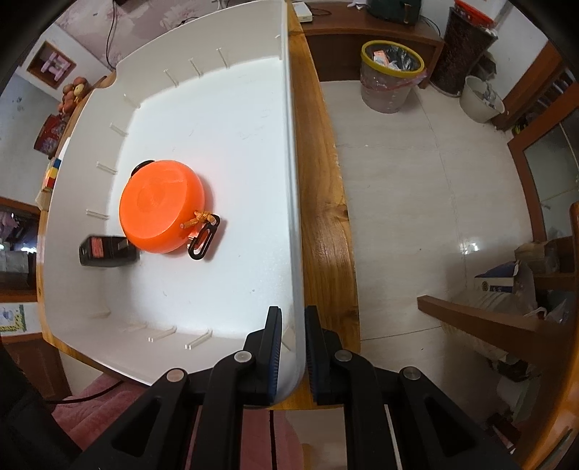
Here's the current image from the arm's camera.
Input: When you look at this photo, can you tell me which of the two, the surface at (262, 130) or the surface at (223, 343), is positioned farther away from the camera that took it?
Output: surface at (262, 130)
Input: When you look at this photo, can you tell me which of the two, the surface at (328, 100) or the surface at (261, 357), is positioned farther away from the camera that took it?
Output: surface at (328, 100)
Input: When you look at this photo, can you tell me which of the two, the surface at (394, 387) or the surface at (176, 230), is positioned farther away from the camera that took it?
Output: surface at (176, 230)
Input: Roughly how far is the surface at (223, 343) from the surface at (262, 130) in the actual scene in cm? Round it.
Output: 18
